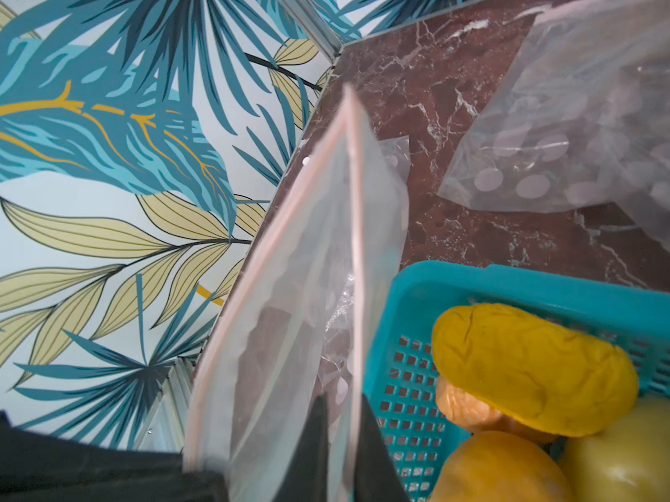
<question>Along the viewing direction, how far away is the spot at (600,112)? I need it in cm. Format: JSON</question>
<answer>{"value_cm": 23.6}</answer>
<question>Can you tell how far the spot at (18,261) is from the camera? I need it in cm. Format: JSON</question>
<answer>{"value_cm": 42.9}</answer>
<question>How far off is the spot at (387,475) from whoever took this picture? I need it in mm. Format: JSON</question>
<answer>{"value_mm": 63}</answer>
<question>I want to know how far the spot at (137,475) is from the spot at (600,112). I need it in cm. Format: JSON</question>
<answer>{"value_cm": 36.6}</answer>
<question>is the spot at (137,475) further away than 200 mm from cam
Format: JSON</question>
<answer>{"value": false}</answer>
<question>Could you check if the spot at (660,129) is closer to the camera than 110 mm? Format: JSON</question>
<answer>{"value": false}</answer>
